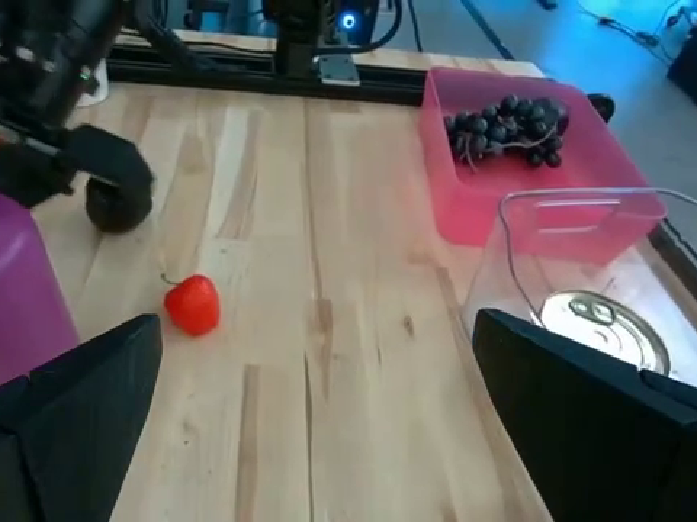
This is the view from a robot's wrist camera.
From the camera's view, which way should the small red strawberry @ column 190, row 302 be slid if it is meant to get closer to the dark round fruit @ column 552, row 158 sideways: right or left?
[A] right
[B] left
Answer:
[A]
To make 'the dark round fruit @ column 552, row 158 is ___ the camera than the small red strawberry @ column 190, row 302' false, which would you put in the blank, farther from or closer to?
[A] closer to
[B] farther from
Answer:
[A]
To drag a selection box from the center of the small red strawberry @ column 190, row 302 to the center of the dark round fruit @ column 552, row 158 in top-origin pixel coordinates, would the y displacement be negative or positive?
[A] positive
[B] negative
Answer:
[B]
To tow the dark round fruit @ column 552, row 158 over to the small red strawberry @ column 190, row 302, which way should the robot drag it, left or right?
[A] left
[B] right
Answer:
[A]
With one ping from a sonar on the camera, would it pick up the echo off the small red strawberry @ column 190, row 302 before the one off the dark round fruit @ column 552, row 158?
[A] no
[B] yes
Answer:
[B]
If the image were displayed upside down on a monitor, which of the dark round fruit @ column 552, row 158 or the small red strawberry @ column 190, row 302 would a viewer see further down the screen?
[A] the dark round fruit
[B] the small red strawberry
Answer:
[A]
